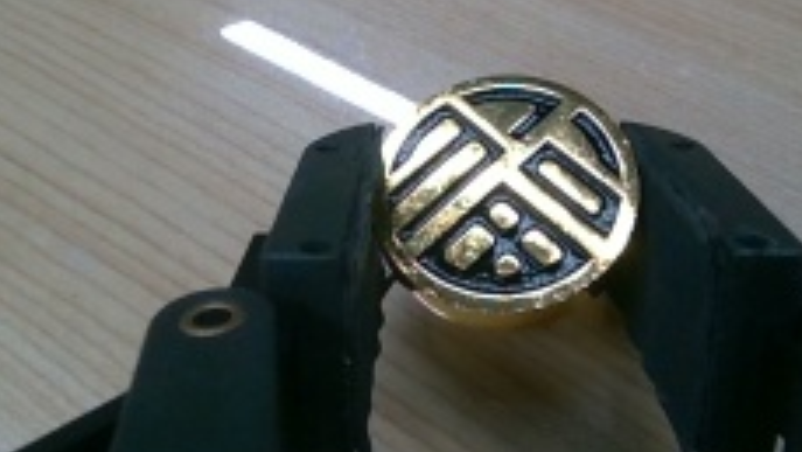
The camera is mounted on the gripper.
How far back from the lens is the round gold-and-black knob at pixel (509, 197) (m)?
Approx. 0.091 m
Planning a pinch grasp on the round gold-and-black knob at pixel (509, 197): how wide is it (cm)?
Approx. 3.0 cm
